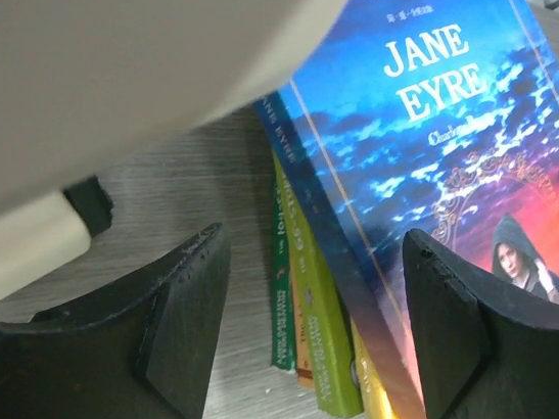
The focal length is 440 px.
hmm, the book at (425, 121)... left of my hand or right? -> I'd say right.
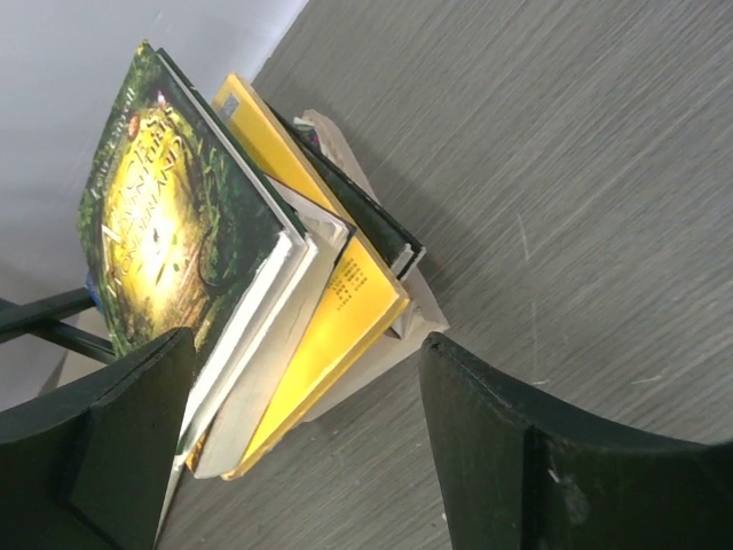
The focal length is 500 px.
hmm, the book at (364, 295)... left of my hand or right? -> I'd say right.
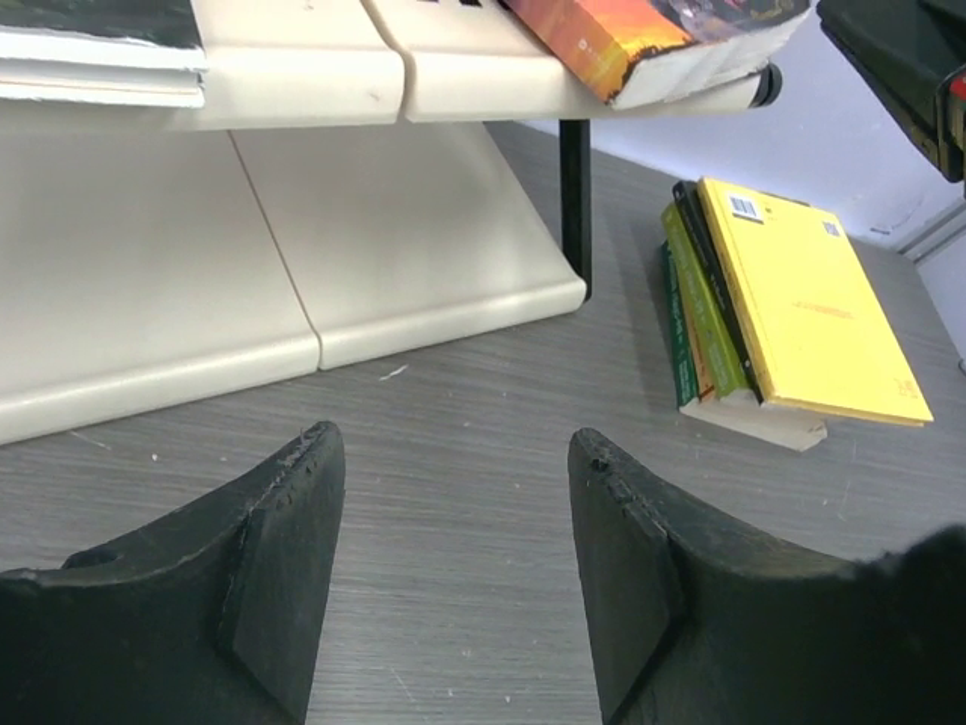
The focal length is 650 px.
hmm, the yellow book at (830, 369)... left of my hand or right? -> I'd say right.
